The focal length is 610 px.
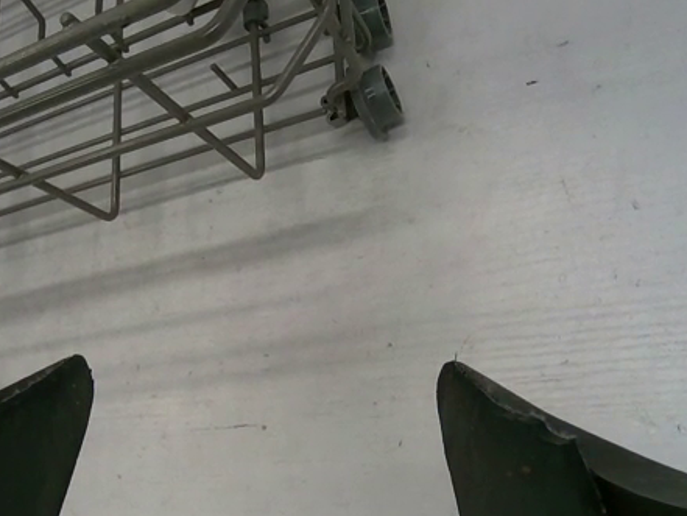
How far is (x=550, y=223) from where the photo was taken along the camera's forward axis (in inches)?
10.61

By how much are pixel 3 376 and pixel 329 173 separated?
238 mm

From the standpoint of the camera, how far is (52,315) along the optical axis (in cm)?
35.8

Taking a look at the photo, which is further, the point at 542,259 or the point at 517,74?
the point at 517,74

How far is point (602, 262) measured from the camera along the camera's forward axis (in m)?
0.257

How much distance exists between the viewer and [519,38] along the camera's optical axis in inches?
11.81

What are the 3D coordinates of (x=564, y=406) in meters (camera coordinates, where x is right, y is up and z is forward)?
(0.087, -0.059, 0.246)

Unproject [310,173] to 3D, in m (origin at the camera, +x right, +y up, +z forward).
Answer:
(-0.017, 0.043, 0.320)

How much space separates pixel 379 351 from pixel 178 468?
120mm

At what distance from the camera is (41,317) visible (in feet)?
1.183

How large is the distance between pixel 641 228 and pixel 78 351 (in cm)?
29.4

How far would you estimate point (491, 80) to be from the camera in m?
0.299

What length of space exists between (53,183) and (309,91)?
18.1 cm

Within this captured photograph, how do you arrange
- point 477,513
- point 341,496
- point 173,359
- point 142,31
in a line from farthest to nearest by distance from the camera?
point 142,31
point 173,359
point 341,496
point 477,513

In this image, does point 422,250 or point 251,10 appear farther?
point 251,10

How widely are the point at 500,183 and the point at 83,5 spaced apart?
321mm

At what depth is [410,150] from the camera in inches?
11.94

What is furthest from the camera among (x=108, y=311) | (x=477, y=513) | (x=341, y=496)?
(x=108, y=311)

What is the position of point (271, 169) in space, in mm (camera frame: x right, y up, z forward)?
(-39, 47, 330)

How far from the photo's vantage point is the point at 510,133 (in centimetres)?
28.8

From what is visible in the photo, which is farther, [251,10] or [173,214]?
[173,214]

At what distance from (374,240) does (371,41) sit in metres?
0.102

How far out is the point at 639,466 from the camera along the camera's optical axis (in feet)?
0.286
